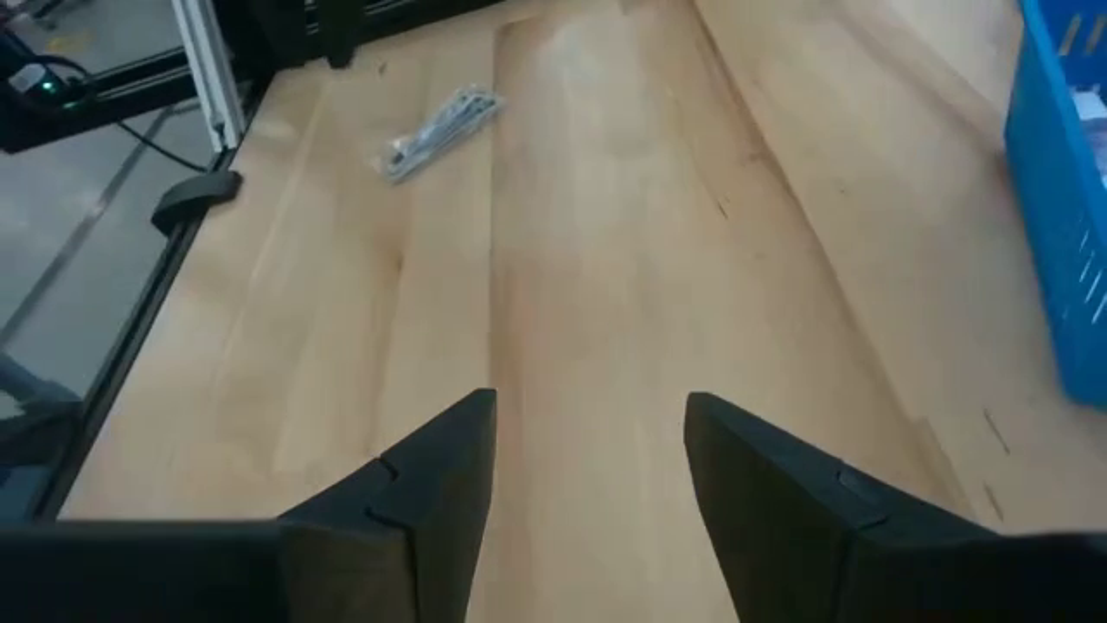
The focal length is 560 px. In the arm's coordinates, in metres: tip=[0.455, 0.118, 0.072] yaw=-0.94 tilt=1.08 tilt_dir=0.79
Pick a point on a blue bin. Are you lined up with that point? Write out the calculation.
Blue bin: pixel (1043, 153)
Spot straight below the gripper: (656, 543)
Gap right in the picture ≈ 0.139 m
Gap up in the picture ≈ 0.099 m
Picture right, in the arm's axes = (cos(yaw), sin(yaw)) = (cos(-0.94), sin(-0.94)) = (0.590, -0.808)
Picture up, in the arm's axes = (-sin(yaw), cos(yaw)) = (0.808, 0.590)
Move = gap right · picture right + gap up · picture up = 0.139 · (0.590, -0.808) + 0.099 · (0.808, 0.590) = (0.162, -0.054) m
New position = tip + move = (0.455, 0.118) + (0.162, -0.054) = (0.617, 0.064) m
Length of the move = √(0.162² + (-0.054)²) = 0.171 m
Lined up (within 0.02 m)? 0.171 ≥ 0.02, so no
